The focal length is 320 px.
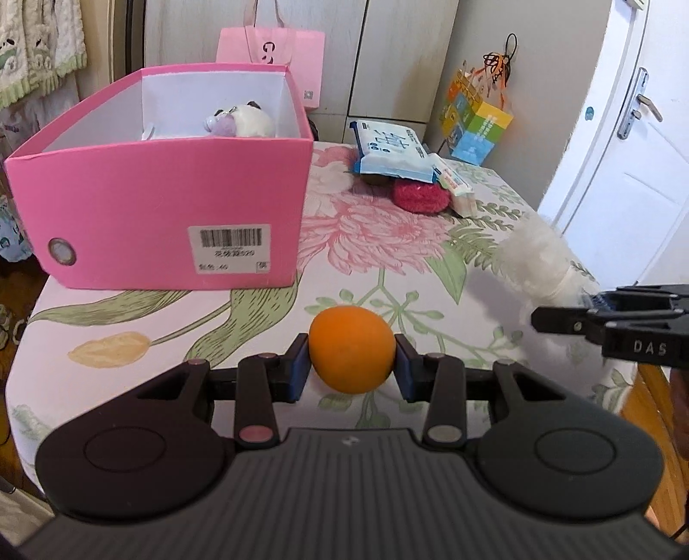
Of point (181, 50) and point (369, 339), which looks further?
point (181, 50)

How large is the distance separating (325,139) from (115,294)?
1.045 metres

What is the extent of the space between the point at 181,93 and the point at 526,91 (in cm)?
82.3

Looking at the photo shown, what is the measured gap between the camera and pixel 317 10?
0.765 m

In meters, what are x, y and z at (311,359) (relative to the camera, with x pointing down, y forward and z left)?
(0.042, 0.138, 0.016)

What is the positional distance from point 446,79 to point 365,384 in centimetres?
123.3

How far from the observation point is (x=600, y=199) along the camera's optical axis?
27.61 inches

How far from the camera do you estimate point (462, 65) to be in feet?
3.060

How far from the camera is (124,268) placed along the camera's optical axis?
0.177 m

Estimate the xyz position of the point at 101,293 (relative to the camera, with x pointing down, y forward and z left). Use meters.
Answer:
(0.020, 0.184, 0.180)

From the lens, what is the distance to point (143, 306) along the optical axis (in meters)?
0.186

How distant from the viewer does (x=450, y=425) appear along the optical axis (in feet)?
0.203

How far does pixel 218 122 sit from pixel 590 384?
42.8cm

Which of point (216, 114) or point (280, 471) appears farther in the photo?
point (216, 114)

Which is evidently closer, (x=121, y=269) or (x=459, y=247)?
(x=121, y=269)

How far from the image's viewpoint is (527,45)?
0.634 m

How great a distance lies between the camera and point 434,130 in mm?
1151

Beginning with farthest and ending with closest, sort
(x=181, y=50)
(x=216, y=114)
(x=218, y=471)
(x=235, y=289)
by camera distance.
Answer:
(x=181, y=50)
(x=216, y=114)
(x=235, y=289)
(x=218, y=471)

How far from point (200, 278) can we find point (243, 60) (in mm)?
822

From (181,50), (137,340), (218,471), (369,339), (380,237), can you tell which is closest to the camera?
(218,471)

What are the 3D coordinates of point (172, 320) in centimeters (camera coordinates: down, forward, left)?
(3.5, 18.4, 11.4)

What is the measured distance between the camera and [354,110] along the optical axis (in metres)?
1.059

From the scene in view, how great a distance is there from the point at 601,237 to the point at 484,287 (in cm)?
91.0
